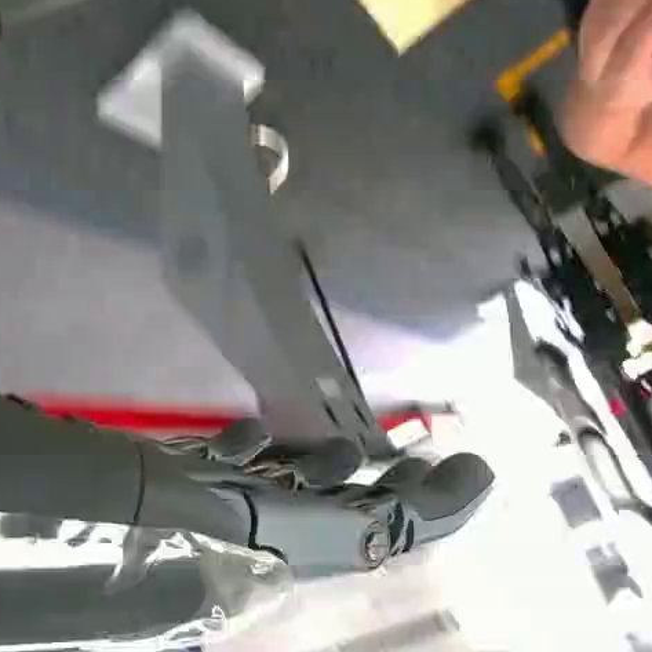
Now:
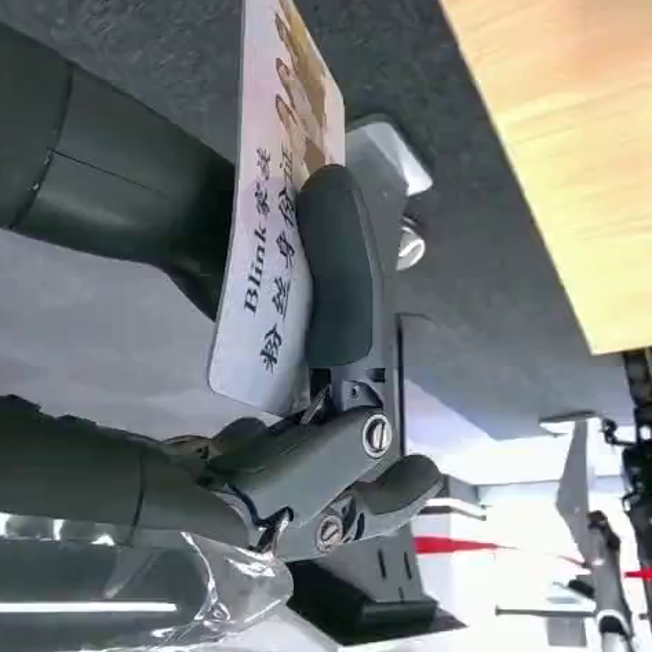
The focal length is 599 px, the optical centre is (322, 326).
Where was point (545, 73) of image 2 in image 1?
out of view
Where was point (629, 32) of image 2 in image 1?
out of view
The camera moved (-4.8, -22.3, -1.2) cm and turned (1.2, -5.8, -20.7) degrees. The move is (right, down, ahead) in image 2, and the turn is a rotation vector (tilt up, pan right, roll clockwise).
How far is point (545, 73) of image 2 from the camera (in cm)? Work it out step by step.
Same point in image 1: out of view, so can't triangulate
Depth ≈ 26.9 cm
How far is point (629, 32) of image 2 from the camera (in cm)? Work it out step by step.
Same point in image 1: out of view, so can't triangulate
Depth ≈ 24.7 cm
